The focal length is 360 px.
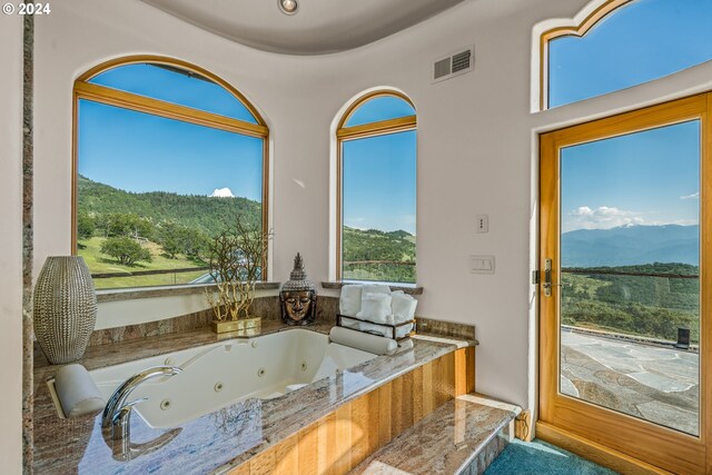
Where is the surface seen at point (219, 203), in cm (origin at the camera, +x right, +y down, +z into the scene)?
(-109, -27, 289)

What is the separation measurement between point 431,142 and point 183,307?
6.68 feet

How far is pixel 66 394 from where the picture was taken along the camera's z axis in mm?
1311

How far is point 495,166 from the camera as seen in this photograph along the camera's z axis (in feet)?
7.14

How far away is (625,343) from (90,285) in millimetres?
2737

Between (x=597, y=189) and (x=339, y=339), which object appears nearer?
(x=597, y=189)

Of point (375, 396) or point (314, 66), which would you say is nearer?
point (375, 396)

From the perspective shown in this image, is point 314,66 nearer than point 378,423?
No

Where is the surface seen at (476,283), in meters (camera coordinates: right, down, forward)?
(0.75, 0.28, 2.24)

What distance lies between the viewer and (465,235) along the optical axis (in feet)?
7.52

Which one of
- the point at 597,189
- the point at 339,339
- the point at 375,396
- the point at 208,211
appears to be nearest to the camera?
the point at 375,396

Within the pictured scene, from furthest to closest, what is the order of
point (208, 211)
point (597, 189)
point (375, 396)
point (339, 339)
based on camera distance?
point (208, 211) > point (339, 339) > point (597, 189) > point (375, 396)

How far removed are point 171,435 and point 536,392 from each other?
190 centimetres

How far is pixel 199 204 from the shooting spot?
2.78 meters

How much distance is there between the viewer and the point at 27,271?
18.6 inches

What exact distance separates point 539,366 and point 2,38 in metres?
2.42

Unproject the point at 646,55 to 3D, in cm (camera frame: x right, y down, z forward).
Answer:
(144, -90, 179)

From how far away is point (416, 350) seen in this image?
1.99 m

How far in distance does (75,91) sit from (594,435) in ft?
11.6

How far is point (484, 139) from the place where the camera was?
222cm

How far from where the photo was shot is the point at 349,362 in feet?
7.19

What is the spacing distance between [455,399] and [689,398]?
105 centimetres

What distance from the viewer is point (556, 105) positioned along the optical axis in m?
2.07
